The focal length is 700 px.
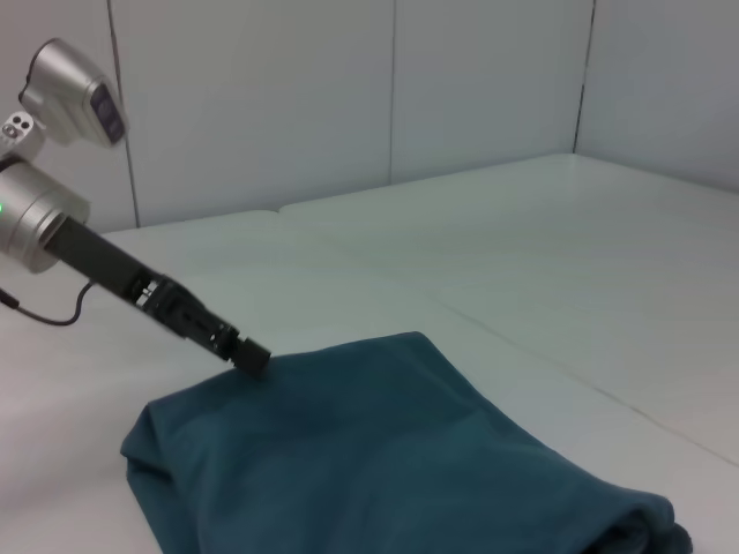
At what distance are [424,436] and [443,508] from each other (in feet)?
0.212

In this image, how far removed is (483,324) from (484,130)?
22.98 inches

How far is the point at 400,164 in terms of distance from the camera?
1.087m

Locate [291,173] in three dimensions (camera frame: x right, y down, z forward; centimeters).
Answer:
(-12.1, -15.1, 99.5)

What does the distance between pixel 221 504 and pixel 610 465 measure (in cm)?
24.6

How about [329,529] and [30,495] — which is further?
[30,495]

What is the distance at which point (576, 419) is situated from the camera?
19.83 inches

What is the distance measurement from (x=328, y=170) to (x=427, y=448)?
2.163 ft

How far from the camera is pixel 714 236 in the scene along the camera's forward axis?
2.861 ft

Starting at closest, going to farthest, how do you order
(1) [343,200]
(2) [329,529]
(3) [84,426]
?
(2) [329,529] < (3) [84,426] < (1) [343,200]

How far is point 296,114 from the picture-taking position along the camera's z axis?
3.155 feet

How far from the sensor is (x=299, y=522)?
37.6 cm

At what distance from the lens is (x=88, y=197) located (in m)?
0.863

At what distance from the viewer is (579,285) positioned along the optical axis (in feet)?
2.386

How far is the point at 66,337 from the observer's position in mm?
618

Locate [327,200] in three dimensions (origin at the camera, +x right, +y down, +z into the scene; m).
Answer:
(-0.071, -0.115, 1.010)

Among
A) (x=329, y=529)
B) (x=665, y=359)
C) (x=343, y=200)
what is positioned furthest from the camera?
(x=343, y=200)

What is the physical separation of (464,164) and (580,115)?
23.9 centimetres

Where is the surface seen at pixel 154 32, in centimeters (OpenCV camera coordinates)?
(-26.0, -28.9, 82.7)

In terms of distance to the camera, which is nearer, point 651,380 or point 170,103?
point 651,380

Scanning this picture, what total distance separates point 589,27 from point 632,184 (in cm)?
28.2

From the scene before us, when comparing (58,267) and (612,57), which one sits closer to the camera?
(58,267)

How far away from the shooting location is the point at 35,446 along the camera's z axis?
0.477 m
